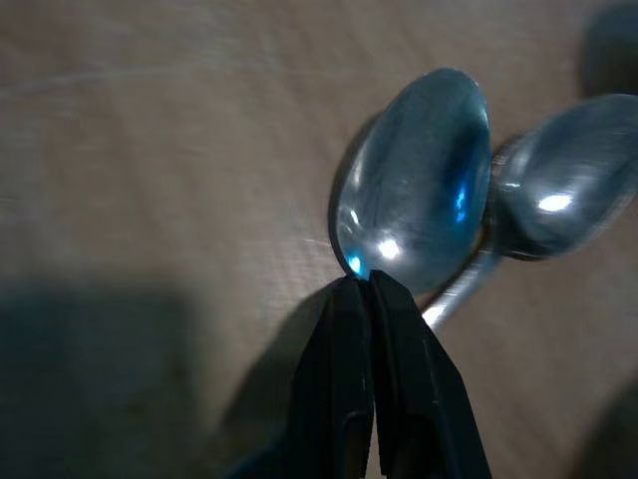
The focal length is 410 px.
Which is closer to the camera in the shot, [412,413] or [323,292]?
[412,413]

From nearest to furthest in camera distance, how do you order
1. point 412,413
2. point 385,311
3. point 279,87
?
1. point 412,413
2. point 385,311
3. point 279,87

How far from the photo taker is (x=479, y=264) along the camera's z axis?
128mm

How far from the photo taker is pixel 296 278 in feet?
0.369

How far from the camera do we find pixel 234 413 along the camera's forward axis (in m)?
0.103

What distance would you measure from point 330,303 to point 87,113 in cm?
8.1

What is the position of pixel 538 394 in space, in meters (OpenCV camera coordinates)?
(0.067, 0.049, 0.123)

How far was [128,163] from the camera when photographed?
10.8 cm

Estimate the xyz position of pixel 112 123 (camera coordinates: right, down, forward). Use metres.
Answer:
(-0.055, -0.030, 0.108)

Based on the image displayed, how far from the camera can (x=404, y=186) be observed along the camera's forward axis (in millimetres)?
112

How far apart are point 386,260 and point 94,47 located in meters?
0.098

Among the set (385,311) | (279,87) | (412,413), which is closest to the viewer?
(412,413)

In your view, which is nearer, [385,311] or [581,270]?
[385,311]

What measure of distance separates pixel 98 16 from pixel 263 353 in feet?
0.336

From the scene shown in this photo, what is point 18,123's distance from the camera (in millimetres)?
102

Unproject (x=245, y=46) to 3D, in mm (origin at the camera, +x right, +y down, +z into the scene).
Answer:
(-22, -57, 122)

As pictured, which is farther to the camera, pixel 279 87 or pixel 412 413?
pixel 279 87

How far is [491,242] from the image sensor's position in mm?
131

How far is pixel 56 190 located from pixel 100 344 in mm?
40

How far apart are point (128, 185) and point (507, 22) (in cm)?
14.2

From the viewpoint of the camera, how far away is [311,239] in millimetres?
115

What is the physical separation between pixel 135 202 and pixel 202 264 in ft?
0.079

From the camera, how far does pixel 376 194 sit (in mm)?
112
